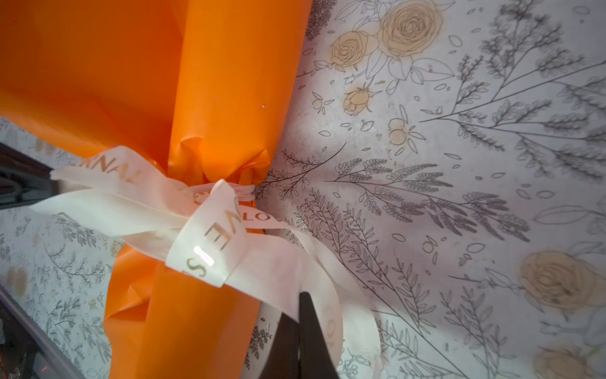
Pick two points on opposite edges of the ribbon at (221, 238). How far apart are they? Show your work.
True span ≈ 17.9 cm
Opposite edges: (77, 163), (374, 318)
Apparent span = √((374 − 77)² + (318 − 163)²) = 335 px
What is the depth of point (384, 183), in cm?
14.2
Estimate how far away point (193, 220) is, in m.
0.076
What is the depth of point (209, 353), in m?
0.106
